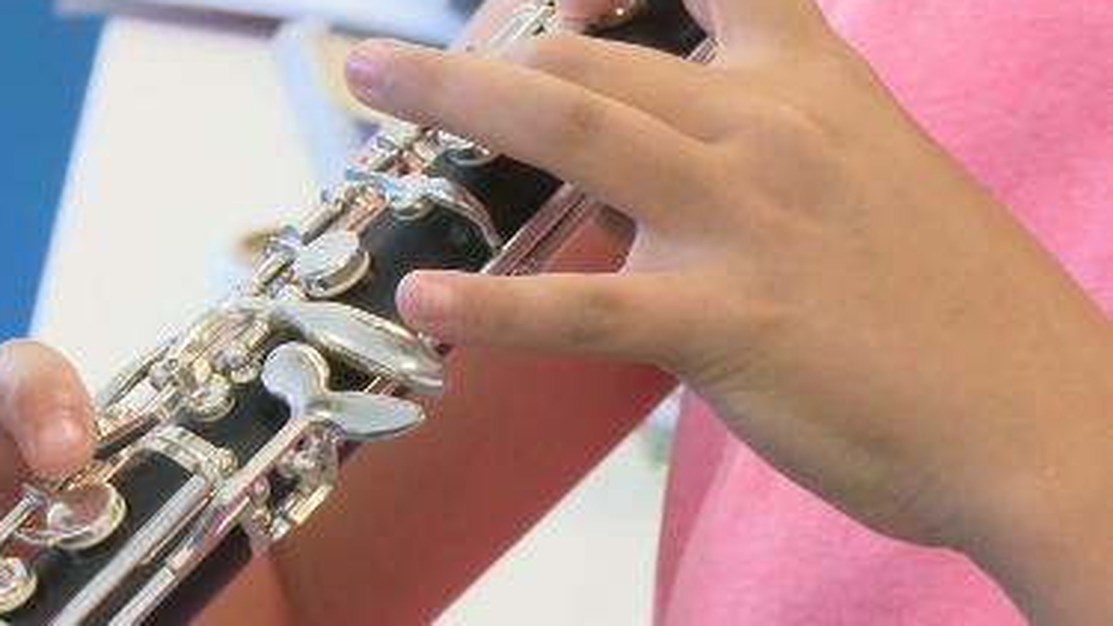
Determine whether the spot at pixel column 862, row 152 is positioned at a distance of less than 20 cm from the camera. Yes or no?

no

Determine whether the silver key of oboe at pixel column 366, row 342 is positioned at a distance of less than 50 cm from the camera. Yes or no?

yes

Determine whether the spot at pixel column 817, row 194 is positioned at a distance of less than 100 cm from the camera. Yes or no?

yes

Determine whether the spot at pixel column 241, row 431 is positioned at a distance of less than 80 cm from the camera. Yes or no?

yes

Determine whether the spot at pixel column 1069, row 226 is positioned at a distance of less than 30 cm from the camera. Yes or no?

no

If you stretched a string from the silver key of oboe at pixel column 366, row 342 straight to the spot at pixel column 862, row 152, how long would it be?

9.0 cm

